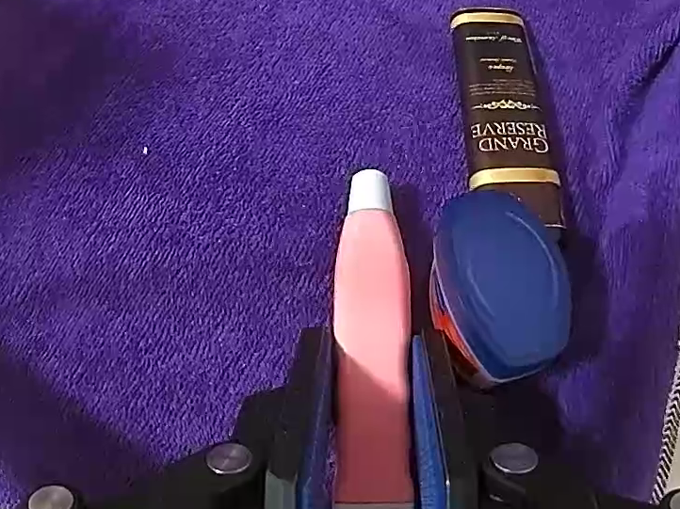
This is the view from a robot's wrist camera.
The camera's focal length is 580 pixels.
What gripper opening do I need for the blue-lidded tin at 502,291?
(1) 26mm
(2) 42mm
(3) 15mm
1
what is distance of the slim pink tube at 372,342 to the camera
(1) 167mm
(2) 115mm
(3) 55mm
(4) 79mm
2
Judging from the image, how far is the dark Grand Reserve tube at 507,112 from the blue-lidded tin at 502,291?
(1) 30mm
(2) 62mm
2
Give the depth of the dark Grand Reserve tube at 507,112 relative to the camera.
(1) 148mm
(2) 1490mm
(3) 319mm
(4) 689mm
1
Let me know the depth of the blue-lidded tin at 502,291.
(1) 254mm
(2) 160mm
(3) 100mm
3
